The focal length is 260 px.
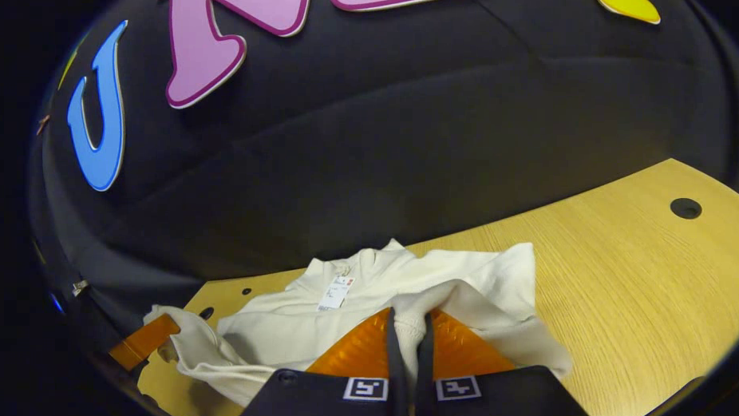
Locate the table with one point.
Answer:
(647,287)

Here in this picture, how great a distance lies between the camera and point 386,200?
327mm

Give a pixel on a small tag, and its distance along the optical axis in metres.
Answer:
(334,293), 0.343 metres

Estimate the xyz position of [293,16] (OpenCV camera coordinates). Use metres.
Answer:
(-0.080, -0.199, 0.169)

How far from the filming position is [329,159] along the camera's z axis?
0.927ft

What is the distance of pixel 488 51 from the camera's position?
0.612ft

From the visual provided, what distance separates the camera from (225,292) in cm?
49.1

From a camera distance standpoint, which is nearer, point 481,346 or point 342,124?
point 481,346

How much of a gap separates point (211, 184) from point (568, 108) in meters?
0.471

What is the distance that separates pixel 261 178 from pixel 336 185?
0.097m

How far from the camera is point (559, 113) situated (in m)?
0.222

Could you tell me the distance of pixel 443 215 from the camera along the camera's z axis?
34.5 cm

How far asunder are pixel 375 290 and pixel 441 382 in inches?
10.29

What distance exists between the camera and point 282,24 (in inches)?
6.83

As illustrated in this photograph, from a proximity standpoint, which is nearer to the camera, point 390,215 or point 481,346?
point 481,346

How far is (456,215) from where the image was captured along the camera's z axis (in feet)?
1.131

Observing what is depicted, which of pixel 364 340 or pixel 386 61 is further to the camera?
pixel 386 61

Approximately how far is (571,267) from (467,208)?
16.8 cm

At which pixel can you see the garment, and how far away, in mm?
[368, 303], 301 mm

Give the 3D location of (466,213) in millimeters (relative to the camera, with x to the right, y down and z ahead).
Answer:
(135, 10, 342)
